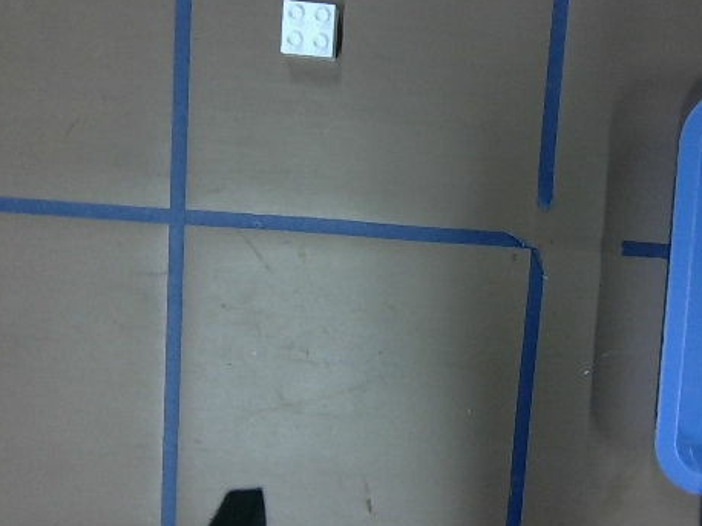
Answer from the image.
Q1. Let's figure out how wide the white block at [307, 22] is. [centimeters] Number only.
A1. 3.3

